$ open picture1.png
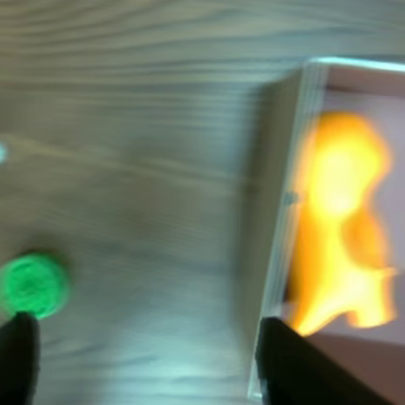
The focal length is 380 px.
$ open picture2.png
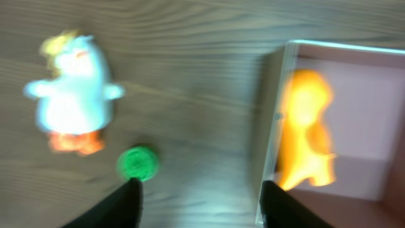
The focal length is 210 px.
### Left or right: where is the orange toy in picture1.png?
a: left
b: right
b

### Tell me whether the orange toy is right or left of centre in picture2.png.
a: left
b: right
b

